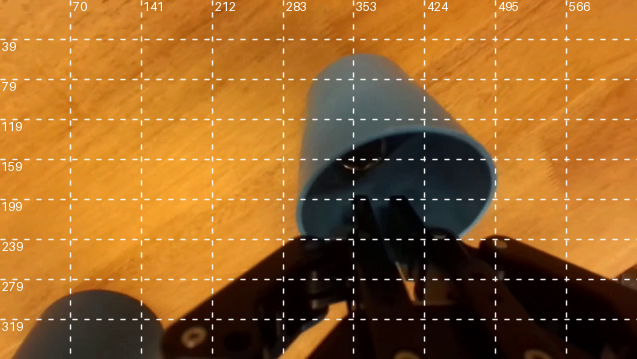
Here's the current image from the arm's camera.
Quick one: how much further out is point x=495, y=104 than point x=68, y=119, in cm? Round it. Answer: 3
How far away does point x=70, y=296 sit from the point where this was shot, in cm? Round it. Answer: 22
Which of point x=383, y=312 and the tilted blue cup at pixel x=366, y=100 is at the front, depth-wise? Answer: point x=383, y=312
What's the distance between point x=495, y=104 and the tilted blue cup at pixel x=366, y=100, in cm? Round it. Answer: 12
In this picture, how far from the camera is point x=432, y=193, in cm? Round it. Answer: 17
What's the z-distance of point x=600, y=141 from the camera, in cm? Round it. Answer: 24
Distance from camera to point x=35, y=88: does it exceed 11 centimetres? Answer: Yep.
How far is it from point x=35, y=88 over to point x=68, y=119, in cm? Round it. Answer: 2
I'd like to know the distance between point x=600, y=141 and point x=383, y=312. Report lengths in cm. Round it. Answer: 24
